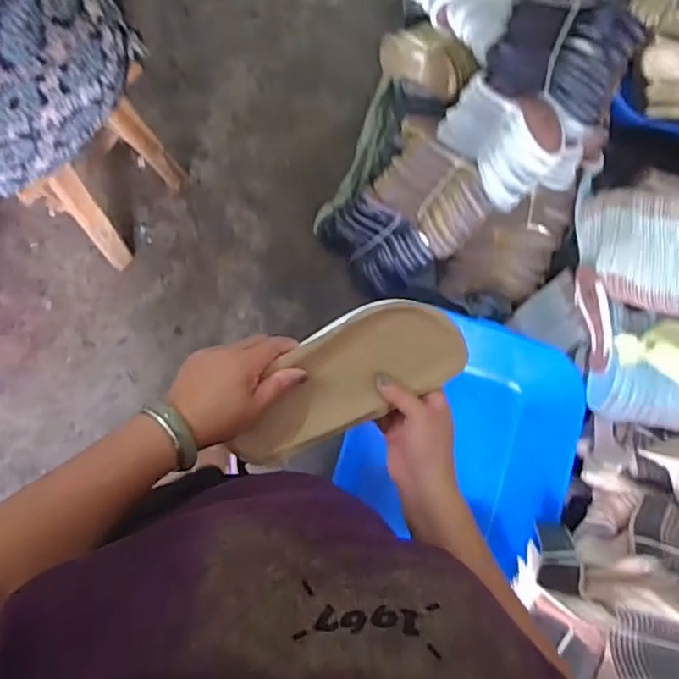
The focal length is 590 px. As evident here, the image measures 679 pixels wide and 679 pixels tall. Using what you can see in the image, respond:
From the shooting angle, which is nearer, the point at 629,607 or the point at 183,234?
the point at 629,607

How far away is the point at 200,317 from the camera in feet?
4.743

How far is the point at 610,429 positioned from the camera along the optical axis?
1393 millimetres

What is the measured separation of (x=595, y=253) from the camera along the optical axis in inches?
52.47

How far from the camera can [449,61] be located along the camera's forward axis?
1335mm

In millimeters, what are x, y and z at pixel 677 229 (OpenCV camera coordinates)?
(692, -226, 1218)

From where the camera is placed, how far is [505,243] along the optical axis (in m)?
1.423

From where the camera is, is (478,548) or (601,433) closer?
(478,548)

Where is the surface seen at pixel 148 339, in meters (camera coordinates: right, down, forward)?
(-0.465, -0.001, 1.450)

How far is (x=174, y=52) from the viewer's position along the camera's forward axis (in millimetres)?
1567

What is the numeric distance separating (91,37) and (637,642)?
4.688 feet

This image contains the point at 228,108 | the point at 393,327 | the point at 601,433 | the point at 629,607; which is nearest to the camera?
the point at 393,327

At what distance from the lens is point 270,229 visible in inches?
59.26

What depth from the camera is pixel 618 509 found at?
1316 mm

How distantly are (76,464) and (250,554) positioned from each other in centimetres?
22.1

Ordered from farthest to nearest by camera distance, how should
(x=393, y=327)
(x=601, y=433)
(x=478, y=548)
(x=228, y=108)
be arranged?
(x=228, y=108), (x=601, y=433), (x=393, y=327), (x=478, y=548)

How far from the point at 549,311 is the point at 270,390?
1.128m

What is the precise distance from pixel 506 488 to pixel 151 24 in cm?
149.8

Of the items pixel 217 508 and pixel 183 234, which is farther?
pixel 183 234

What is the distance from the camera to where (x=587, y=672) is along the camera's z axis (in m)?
1.179

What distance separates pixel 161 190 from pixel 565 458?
46.41 inches

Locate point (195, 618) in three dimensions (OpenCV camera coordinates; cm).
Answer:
(-6.2, 11.9, 25.5)

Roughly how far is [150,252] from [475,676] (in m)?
1.363
